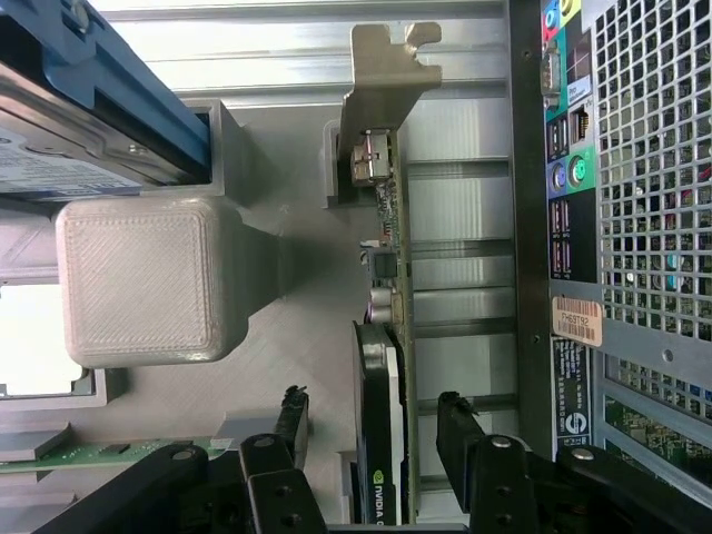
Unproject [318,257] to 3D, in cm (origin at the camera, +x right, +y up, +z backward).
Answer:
(-1.8, 0.7, -21.2)

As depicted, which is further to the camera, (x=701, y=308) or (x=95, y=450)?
(x=95, y=450)

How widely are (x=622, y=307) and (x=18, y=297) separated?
0.246m

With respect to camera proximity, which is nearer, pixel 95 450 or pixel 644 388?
pixel 644 388

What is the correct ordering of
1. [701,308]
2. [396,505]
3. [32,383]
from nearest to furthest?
[701,308], [396,505], [32,383]

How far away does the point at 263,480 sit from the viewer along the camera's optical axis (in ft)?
0.276

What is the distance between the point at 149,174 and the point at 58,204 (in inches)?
3.23

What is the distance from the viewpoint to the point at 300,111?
0.691 ft

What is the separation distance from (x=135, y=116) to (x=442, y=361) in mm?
172

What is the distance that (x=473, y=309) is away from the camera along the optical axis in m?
0.221

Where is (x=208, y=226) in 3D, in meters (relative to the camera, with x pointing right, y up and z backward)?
(-0.024, 0.008, -0.072)

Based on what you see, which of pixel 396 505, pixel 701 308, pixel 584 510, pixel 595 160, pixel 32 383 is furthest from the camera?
pixel 32 383

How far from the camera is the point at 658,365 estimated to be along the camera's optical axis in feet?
0.448

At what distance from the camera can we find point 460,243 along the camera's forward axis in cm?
22.0

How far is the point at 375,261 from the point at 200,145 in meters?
0.080

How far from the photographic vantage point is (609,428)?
0.195m

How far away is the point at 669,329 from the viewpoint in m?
0.131

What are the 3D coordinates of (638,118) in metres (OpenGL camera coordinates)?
(0.092, 0.050, -0.141)

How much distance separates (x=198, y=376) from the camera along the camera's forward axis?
0.212m

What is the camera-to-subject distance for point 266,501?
0.254ft

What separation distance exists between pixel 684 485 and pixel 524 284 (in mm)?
94

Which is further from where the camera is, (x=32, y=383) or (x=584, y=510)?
(x=32, y=383)

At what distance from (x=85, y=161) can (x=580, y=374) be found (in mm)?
218
